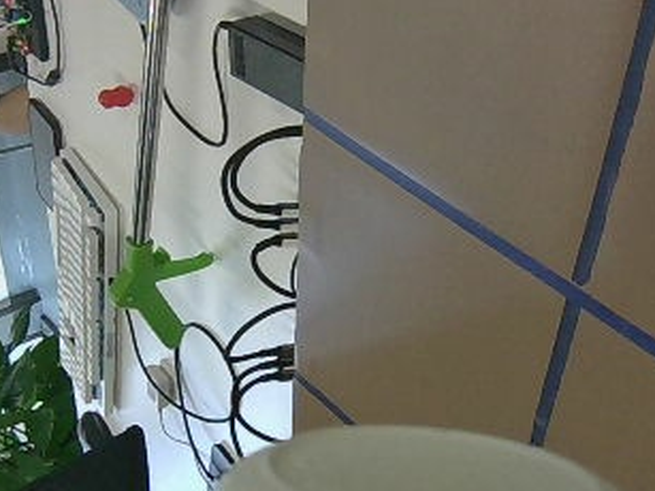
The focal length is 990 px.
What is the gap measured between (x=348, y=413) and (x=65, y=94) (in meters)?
0.622

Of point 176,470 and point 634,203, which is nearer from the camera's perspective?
point 634,203

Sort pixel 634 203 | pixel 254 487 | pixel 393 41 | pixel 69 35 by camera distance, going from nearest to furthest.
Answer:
pixel 254 487, pixel 634 203, pixel 393 41, pixel 69 35

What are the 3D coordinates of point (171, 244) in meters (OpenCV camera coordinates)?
(-0.173, -0.001, 1.099)

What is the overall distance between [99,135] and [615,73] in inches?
31.14

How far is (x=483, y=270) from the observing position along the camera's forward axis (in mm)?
585

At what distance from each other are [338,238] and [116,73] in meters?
0.454

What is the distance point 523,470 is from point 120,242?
1.126 metres

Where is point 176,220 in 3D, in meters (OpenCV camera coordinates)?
(-0.162, -0.026, 1.062)

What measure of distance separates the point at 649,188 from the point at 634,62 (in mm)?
59

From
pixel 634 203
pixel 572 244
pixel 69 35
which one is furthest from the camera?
pixel 69 35

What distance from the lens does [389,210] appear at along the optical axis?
0.639 metres

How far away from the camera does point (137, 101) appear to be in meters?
1.036

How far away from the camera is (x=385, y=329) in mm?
690

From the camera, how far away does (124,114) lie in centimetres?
106.6

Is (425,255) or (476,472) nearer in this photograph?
(476,472)

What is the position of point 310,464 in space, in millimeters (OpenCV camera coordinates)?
(-2, 28, 126)

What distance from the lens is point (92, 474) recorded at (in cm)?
96.4

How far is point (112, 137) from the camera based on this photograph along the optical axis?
111.9cm

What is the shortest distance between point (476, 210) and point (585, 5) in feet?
0.465

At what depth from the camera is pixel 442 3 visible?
0.539 metres

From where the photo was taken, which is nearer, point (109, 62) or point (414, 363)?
point (414, 363)

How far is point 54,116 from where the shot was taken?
1.248 meters
